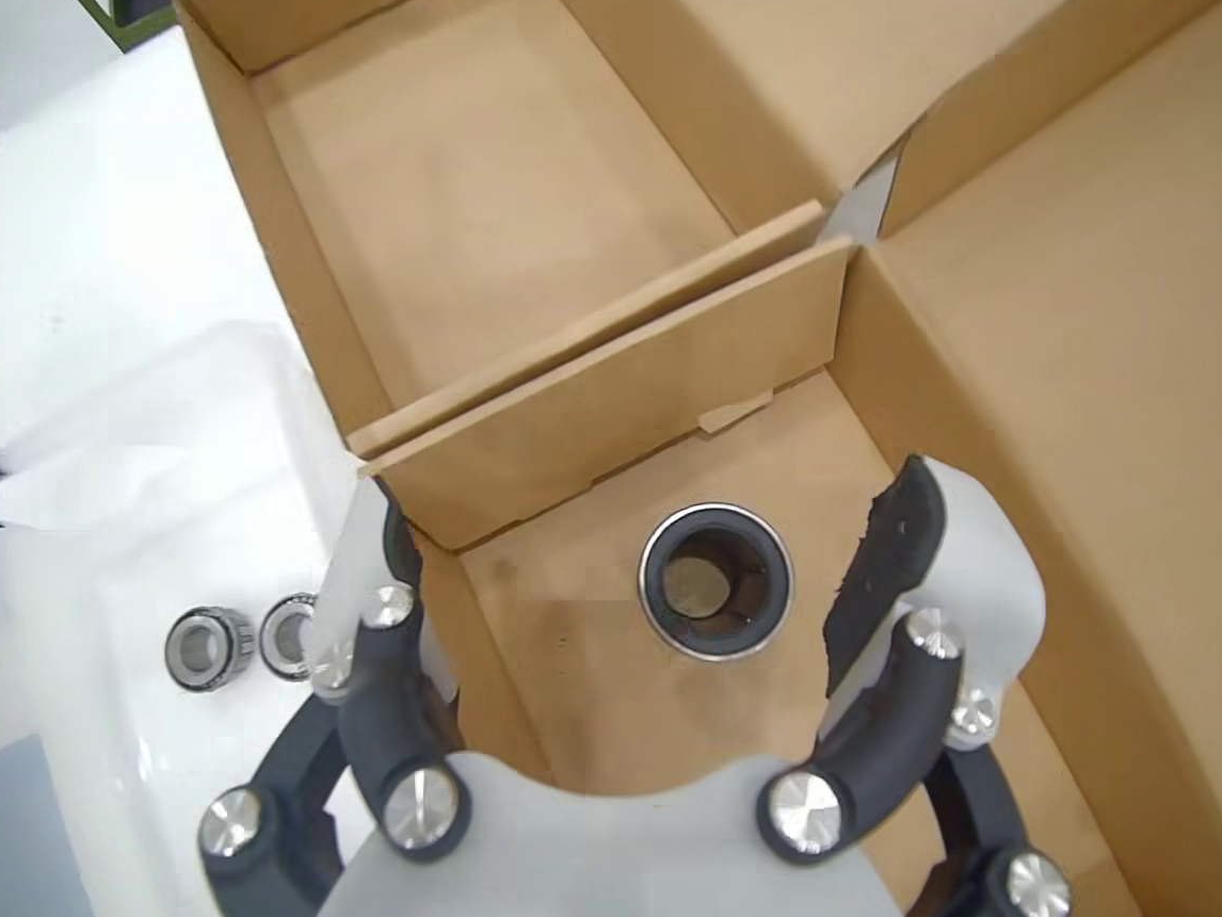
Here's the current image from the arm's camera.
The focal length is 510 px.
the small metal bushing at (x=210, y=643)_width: 4.0 cm
